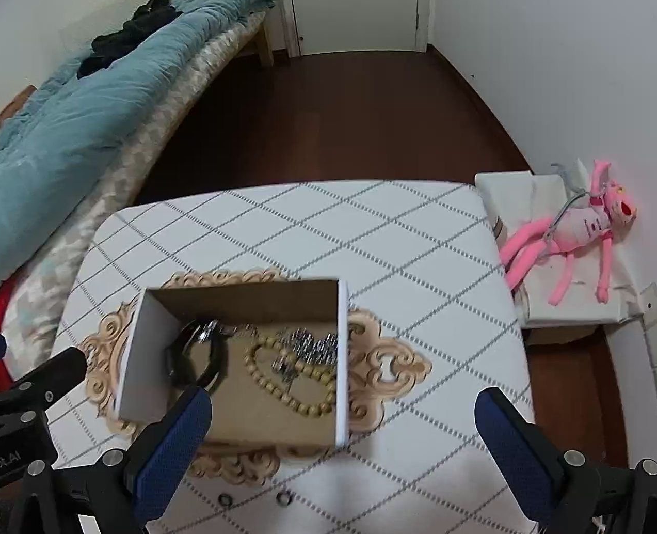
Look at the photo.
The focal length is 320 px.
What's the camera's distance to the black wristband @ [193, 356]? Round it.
~0.28 m
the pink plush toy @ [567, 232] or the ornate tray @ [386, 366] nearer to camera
The ornate tray
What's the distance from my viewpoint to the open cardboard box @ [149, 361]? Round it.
~0.24 m
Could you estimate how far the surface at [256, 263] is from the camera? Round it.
~0.34 m
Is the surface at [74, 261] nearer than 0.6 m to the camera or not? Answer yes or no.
Yes
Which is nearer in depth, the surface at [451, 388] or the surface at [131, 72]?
The surface at [451, 388]
